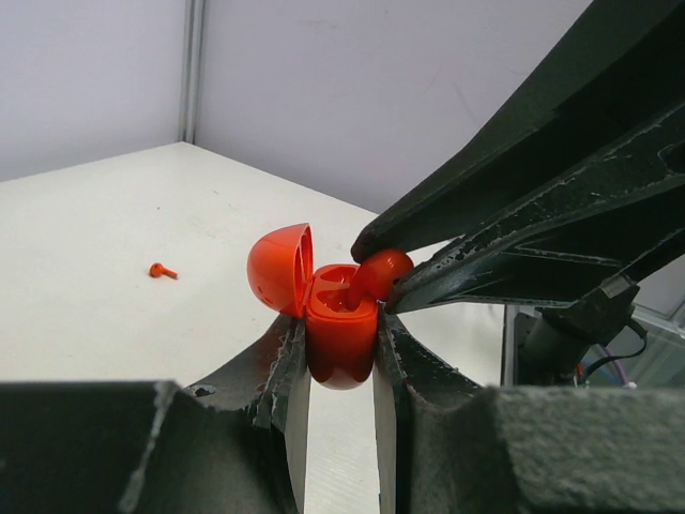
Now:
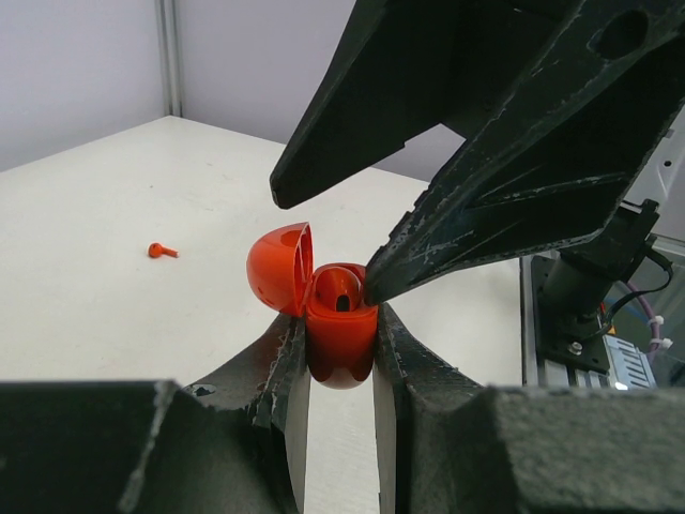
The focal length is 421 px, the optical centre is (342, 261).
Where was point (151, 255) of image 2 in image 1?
[152, 274]
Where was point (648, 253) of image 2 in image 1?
[628, 322]
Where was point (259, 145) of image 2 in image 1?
[265, 179]
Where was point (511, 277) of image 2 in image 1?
[493, 331]
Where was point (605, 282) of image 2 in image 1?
[583, 344]
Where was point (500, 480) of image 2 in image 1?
on the gripper
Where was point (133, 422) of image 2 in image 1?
on the gripper
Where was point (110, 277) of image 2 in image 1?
[110, 292]
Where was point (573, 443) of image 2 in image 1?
on the gripper
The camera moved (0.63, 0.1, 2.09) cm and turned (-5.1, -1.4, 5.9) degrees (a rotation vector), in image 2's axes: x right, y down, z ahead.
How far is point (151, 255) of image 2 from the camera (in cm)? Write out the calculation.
Match in image 1: (152, 274)
Lens distortion: small
Corrected for the turn = (152, 274) rotated by (5.1, 1.4, -5.9) degrees = (165, 255)
Shift in x = 165 − 151 = 14 px
Pixels from centre = 165 − 342 = -177 px
Depth = (focal length × move right − pixels from centre × move ahead) ÷ shift = (421 × 0.63 − (-177) × 2.09) ÷ 14 = (265.23 − (-369.93)) ÷ 14 = 635.16 ÷ 14 = 45.4 cm
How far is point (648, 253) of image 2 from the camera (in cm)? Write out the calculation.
Match in image 1: (628, 322)
Lens distortion: small
Corrected for the turn = (628, 322) rotated by (5.1, 1.4, -5.9) degrees = (644, 254)
Shift in x = 644 − 648 = -4 px, too small to triangulate
Depth ≈ 41.5 cm
